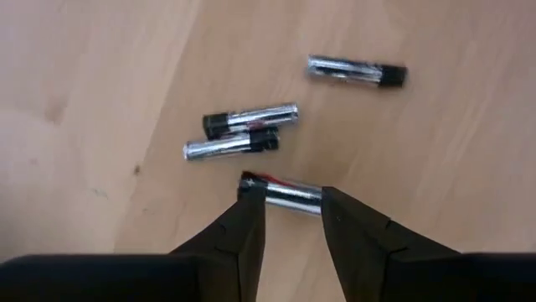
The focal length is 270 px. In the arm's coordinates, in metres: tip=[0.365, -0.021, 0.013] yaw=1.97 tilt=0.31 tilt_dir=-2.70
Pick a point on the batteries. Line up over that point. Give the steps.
Batteries: at (243, 137)
Spot straight below the gripper: (293, 195)
Offset right in the picture ≈ -0.023 m
Offset up in the picture ≈ 0.026 m
Picture right, in the arm's axes = (cos(yaw), sin(yaw)) = (cos(1.97), sin(1.97)) = (-0.389, 0.921)
Picture up, in the arm's axes = (-sin(yaw), cos(yaw)) = (-0.921, -0.389)
Move = offset right × picture right + offset up × picture up = -0.023 × (-0.389, 0.921) + 0.026 × (-0.921, -0.389) = (-0.015, -0.031) m
New position = tip + move = (0.365, -0.021) + (-0.015, -0.031) = (0.350, -0.052) m
Distance to move = √((-0.015)² + (-0.031)²) = 0.034 m
Lined up already (within 0.02 m)? 0.034 ≥ 0.02, so no
